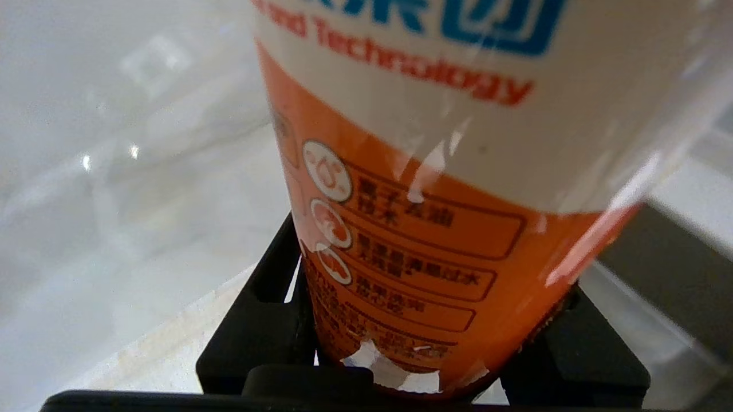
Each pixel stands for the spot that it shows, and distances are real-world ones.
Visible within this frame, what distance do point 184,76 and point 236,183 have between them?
14.5cm

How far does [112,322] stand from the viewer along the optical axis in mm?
494

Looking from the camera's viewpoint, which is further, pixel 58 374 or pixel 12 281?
pixel 58 374

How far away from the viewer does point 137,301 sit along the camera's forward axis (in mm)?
495

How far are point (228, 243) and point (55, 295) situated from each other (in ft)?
0.646

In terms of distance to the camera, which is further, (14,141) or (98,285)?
(98,285)

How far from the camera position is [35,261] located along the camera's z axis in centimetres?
38.3

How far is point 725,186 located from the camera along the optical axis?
53.6 cm

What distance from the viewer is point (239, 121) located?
406 millimetres

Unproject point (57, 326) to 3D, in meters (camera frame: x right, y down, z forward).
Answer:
(-0.377, 0.141, 0.446)

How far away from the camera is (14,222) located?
1.139 ft

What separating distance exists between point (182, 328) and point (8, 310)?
0.211m

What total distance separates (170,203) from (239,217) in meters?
0.091

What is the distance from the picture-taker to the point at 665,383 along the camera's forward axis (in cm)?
53.8

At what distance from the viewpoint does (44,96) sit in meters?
0.299

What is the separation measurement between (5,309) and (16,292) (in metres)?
0.025

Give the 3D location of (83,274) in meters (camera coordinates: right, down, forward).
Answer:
(-0.328, 0.075, 0.424)

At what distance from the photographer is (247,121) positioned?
0.411 metres

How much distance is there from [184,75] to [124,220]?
179mm

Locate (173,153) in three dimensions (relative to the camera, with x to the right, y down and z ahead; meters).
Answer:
(-0.205, -0.060, 0.389)

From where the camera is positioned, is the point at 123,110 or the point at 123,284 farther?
the point at 123,284
